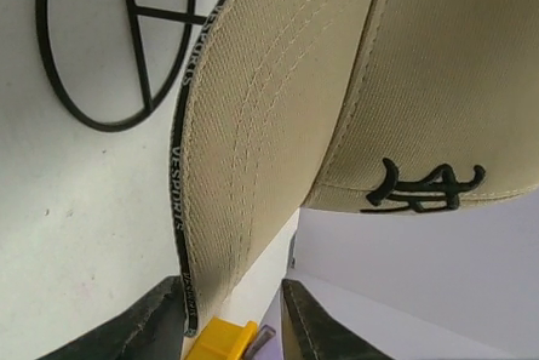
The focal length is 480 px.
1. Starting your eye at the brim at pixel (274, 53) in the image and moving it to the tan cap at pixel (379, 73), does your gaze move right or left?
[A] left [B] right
B
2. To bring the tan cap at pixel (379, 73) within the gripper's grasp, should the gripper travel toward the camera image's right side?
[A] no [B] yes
B
